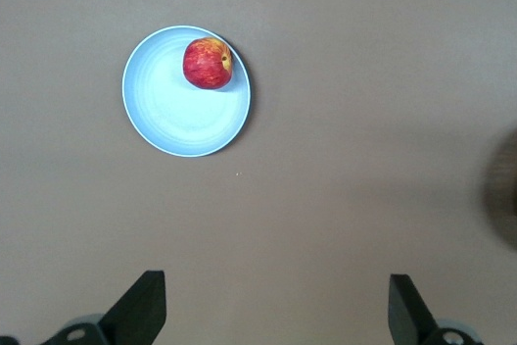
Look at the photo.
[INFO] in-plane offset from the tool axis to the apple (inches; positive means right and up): [-4.7, 5.8]
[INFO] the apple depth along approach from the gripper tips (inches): 14.6
